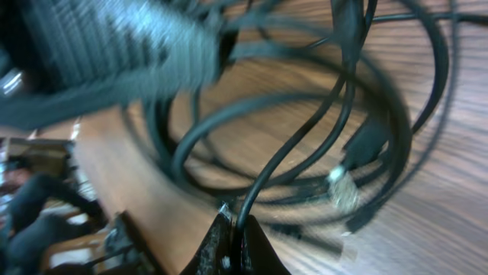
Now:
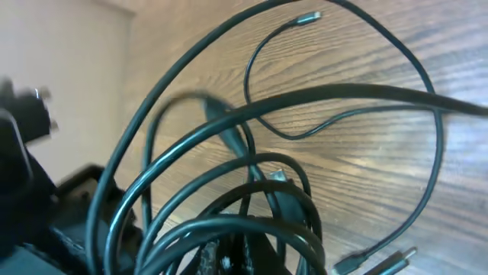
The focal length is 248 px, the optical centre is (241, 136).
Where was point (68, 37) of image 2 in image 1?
out of view
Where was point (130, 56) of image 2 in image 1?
out of view
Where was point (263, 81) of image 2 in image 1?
out of view
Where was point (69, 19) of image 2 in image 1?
out of view
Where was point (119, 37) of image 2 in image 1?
out of view
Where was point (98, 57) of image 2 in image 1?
out of view
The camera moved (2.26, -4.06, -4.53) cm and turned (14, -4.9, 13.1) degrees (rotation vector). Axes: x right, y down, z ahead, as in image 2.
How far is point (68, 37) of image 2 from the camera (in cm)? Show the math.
In image 1: out of view, so can't triangulate
Depth by eye ≈ 71.8 cm
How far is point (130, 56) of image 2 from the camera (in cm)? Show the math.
In image 1: out of view, so can't triangulate
Depth by eye ≈ 80.7 cm
